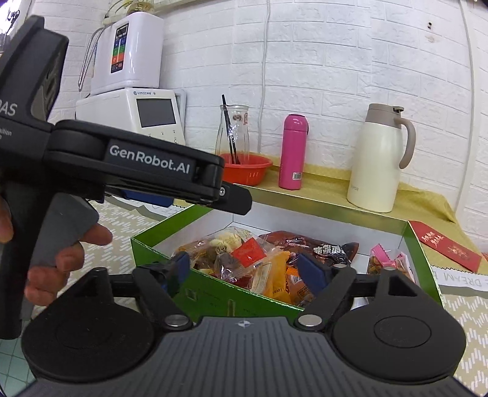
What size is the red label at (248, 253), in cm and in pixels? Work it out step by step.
Physical size: about 2.3 cm
Endpoints: (239, 261), (260, 245)
Size in pixels = sqrt((260 - 239)^2 + (261 - 245)^2) = 26 px
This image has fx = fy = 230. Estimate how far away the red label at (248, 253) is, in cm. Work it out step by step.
Distance from the camera = focal length * physical size / size in pixels = 230 * 2.3 / 26 = 20.3 cm
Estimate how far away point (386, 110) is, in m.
0.427
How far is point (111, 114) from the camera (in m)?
0.613
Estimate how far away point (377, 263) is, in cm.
17.3
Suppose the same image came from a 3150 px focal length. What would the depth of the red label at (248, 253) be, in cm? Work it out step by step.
Distance from the camera = focal length * physical size / size in pixels = 3150 * 2.3 / 26 = 278.7 cm
